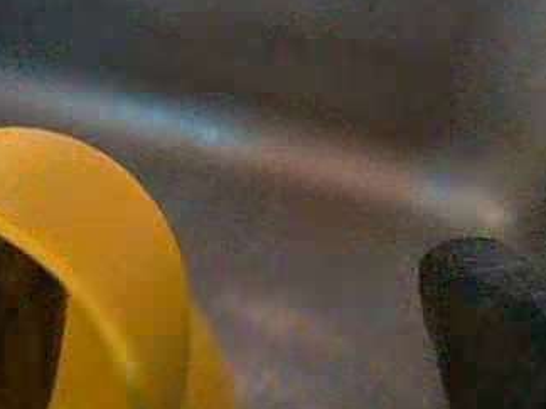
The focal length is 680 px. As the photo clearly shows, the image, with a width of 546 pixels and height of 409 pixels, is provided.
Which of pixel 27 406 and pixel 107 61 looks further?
pixel 107 61

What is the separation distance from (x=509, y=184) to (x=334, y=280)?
0.082 meters

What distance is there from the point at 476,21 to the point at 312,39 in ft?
0.194

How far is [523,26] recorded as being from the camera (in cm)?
25.4

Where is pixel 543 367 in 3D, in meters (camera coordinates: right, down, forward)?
(0.027, 0.017, 0.073)

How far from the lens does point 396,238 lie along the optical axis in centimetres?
31.6

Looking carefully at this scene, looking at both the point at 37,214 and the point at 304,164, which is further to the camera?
the point at 304,164

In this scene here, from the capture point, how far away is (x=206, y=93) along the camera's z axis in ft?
0.971

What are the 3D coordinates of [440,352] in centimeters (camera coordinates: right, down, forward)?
(2.3, 2.1, 9.7)

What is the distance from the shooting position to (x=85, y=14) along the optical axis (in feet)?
0.895

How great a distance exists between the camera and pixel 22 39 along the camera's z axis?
0.284m

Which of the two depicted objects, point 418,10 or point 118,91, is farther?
point 118,91

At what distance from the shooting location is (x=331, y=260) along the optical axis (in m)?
0.310

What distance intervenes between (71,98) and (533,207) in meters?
0.203

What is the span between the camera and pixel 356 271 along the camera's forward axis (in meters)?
0.309

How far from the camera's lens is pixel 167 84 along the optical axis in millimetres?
295

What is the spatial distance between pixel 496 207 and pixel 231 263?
0.114 m
